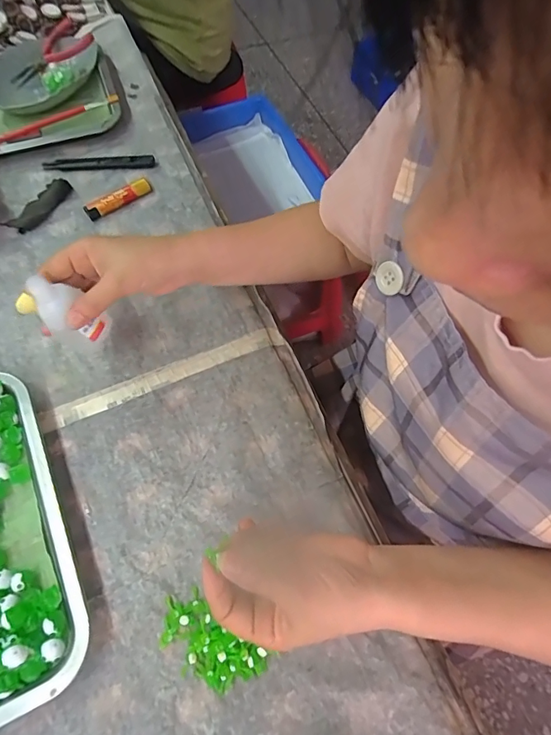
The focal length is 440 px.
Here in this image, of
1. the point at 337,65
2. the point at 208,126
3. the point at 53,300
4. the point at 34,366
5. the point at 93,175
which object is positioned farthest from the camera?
the point at 337,65

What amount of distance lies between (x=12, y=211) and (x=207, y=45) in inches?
27.48

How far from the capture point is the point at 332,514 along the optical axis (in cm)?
35.5

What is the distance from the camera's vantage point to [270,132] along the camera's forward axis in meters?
0.958

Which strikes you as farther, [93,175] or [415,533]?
[93,175]

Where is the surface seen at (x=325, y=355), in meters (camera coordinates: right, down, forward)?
(0.140, -0.034, 1.223)

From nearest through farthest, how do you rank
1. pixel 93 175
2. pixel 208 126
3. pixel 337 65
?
pixel 93 175
pixel 208 126
pixel 337 65

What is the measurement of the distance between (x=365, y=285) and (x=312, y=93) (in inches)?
66.66

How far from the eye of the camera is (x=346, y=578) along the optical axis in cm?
26.8

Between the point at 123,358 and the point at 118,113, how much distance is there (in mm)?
335

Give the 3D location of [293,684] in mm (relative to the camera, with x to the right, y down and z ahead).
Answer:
(12, 224, 308)

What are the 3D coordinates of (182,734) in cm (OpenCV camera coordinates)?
(-6.3, 24.9, 29.5)

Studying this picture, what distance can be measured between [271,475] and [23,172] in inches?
18.41

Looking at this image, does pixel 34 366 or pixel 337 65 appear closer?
pixel 34 366

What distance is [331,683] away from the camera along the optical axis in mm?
307

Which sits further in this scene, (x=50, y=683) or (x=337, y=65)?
(x=337, y=65)

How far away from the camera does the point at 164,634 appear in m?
0.318

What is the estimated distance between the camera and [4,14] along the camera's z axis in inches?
24.30

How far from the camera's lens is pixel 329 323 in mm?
1205

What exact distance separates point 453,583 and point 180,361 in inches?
11.43

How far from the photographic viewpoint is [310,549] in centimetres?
28.0

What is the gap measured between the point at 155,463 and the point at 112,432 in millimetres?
49

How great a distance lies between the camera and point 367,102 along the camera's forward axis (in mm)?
1681
